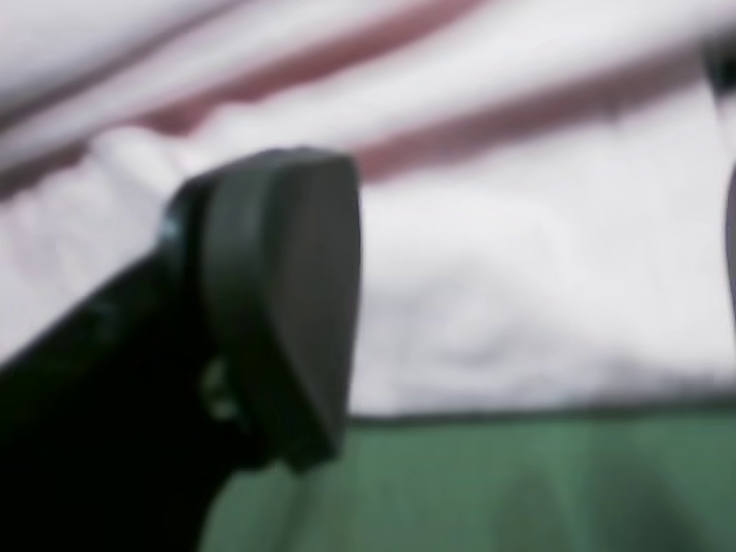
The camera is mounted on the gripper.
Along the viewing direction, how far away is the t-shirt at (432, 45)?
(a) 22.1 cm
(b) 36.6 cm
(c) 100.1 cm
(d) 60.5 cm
a

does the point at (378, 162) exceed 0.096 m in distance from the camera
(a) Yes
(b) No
a

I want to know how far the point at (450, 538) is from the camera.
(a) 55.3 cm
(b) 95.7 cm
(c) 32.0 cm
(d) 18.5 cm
d

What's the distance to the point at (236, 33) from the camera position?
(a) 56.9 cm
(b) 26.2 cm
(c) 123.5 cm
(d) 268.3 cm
b

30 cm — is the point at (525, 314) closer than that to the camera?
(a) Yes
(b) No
a

